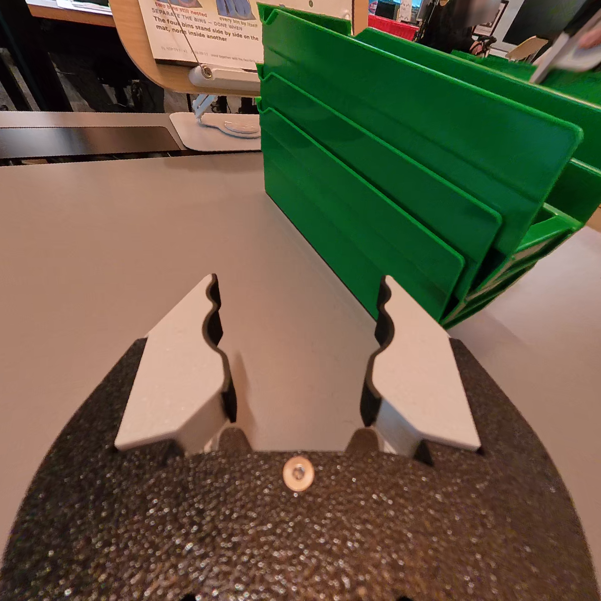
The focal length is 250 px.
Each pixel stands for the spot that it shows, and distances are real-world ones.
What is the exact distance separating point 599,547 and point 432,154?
251 millimetres

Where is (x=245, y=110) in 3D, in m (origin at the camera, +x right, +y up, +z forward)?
(-0.161, 0.554, 0.735)

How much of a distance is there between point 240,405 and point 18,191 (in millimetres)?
334

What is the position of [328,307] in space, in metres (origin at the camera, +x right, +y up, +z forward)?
(0.026, -0.007, 0.236)

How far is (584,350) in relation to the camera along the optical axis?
253 millimetres

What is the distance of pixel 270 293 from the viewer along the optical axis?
0.236 m

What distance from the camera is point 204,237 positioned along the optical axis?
27.0cm

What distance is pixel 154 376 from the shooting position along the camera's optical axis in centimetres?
7.5

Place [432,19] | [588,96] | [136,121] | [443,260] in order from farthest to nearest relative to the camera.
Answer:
[432,19], [136,121], [588,96], [443,260]

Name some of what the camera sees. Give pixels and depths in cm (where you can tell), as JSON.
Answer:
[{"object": "grey table", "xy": [114, 243], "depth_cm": 24.3}, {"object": "person", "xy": [449, 26]}, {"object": "instruction sheet", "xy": [208, 35], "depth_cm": 28.8}, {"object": "white stand", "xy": [221, 128], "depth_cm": 44.4}]

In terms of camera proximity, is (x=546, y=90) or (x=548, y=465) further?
(x=546, y=90)

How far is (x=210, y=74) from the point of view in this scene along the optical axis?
0.962ft

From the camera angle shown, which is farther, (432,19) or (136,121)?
(432,19)

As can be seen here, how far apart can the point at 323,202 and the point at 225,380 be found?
204 millimetres

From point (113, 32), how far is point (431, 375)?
1.831 m

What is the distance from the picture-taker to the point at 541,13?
423.9 cm

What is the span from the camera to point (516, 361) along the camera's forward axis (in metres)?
0.231

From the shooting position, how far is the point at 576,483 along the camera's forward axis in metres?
0.172
